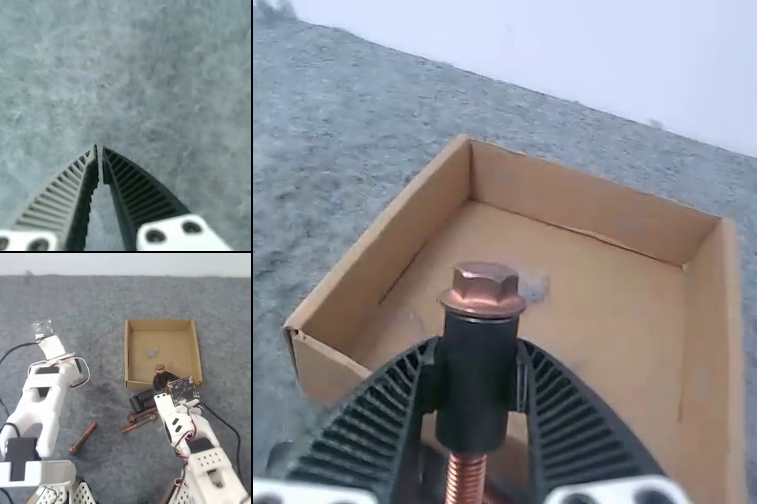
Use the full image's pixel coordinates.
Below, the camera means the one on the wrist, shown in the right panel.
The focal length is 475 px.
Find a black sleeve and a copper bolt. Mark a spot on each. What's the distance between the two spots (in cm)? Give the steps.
Black sleeve: pixel (474, 394), depth ≈ 11.3 cm
Copper bolt: pixel (483, 289), depth ≈ 11.2 cm
Difference in the image plane ≈ 2.5 cm
Depth difference = 11.3 − 11.2 = 0.1 cm
Total distance = √(difference in the image plane² + depth difference²) = √(2.5² + 0.1²) = 2.5 cm
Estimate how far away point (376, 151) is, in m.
0.388
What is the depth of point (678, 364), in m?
0.281
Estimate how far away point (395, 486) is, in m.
0.080
